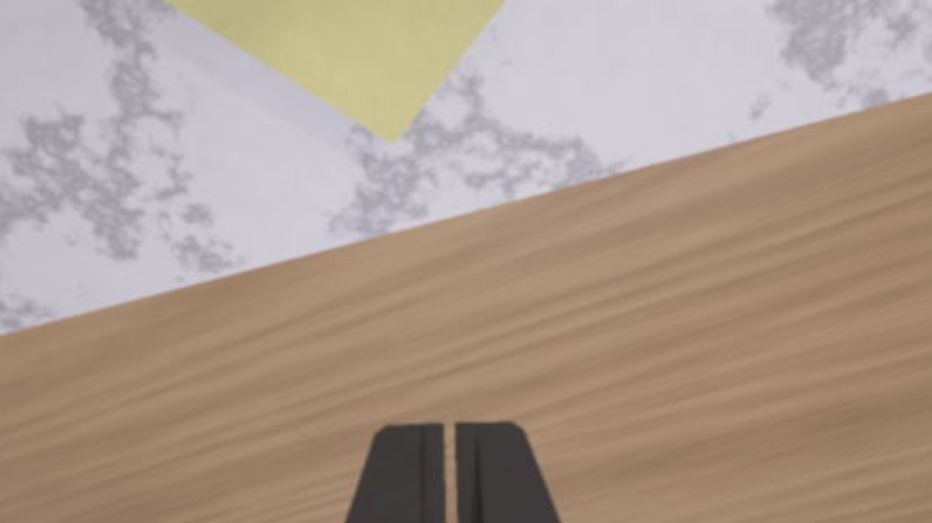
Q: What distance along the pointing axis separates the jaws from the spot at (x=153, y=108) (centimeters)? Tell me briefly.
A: Still 18.0 centimetres.
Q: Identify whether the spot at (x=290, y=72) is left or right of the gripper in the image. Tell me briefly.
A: left
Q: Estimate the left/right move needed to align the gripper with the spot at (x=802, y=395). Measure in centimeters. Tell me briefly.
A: Maybe 13.5 centimetres right.
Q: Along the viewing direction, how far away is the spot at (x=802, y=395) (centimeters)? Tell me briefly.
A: 34.4 centimetres.
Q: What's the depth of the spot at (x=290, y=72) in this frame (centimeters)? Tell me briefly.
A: 25.3 centimetres.
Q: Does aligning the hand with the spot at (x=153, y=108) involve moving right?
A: Nope
